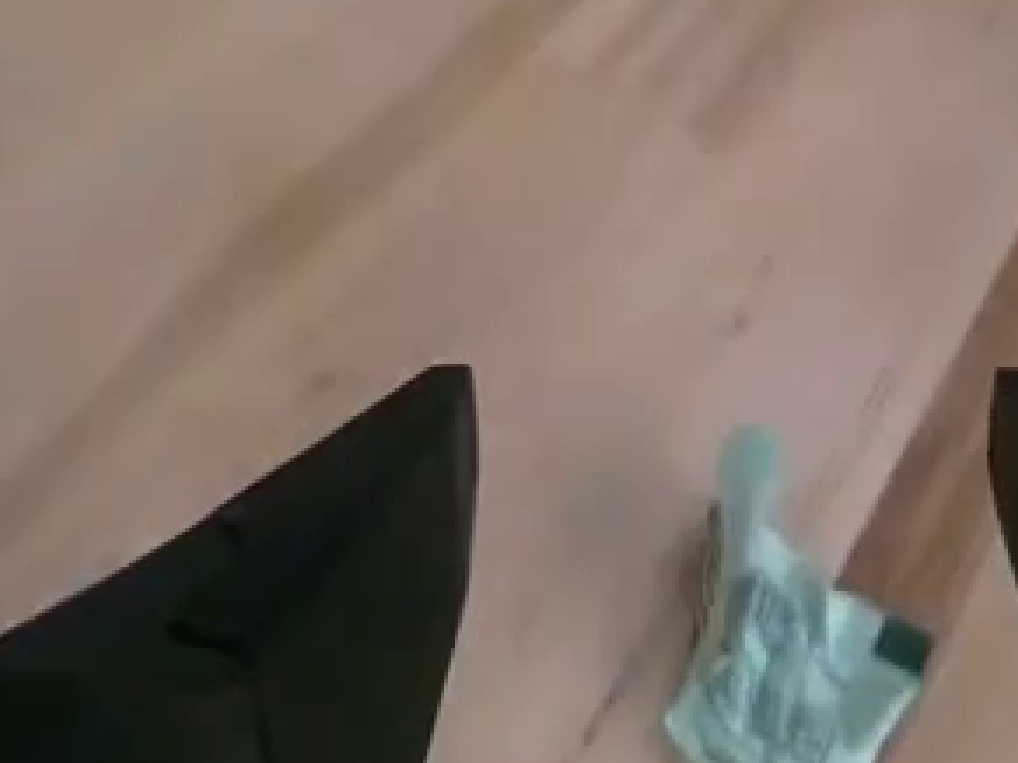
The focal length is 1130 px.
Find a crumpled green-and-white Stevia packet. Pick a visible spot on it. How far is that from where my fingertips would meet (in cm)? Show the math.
Where the fingertips would meet: at (751, 412), depth: about 10.9 cm
Crumpled green-and-white Stevia packet: at (785, 652), depth: about 13.8 cm
Forward = object depth - fingertip depth = 13.8 - 10.9 = 2.9 cm
Right of the fingertips: about 0.7 cm
Down from the fingertips: about 3.5 cm
Straight-line distance = sqrt(forward^2 + right^2 + down^2) = sqrt(2.9^2 + 0.7^2 + 3.5^2) = 4.6 cm
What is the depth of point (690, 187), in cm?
18.8
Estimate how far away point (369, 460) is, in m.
0.083
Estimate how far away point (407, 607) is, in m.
0.082
